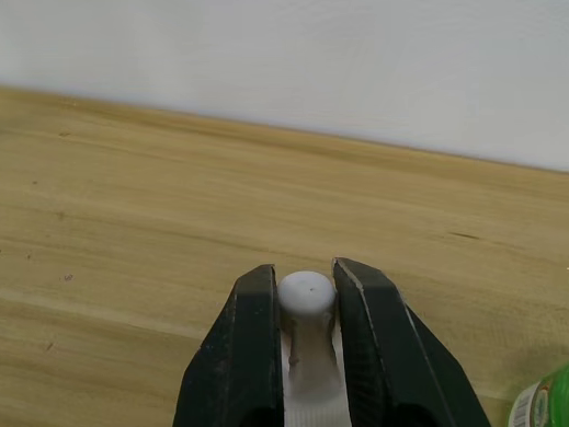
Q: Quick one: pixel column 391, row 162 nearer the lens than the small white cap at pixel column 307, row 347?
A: Nope.
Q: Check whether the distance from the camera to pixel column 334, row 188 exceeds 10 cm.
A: Yep.
